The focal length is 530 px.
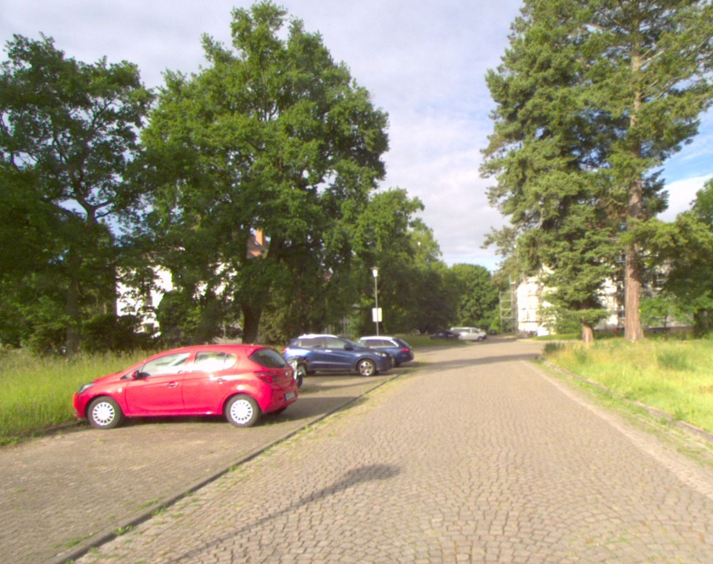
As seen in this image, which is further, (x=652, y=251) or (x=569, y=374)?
(x=652, y=251)

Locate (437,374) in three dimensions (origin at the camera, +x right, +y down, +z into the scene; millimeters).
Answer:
(3179, 3502, 19283)

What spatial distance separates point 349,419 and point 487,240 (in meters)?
27.1

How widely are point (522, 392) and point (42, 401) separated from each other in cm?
1038

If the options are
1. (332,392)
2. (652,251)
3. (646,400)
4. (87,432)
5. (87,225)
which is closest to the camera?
(646,400)

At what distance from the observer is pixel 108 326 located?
131ft

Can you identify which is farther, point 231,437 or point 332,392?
point 332,392

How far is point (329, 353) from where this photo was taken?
19.9 metres

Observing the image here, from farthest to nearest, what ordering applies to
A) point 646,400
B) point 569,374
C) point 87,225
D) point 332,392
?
point 87,225 → point 569,374 → point 332,392 → point 646,400

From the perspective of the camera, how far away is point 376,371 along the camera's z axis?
64.1ft

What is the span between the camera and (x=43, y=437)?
10.1 meters

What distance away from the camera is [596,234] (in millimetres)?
29075

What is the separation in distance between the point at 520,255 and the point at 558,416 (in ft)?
81.7

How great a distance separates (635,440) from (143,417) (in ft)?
27.4

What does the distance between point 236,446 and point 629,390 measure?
27.4ft

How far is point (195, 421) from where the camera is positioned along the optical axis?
9.90m

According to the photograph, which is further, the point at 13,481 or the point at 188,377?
the point at 188,377

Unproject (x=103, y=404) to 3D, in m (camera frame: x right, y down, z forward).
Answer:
(-4.36, 2.26, 10.34)

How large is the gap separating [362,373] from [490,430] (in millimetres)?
11657

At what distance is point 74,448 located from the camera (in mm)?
9339

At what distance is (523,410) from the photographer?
33.1ft

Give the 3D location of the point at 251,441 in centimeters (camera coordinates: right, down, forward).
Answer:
(-166, 270, 914)

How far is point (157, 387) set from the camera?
10028mm
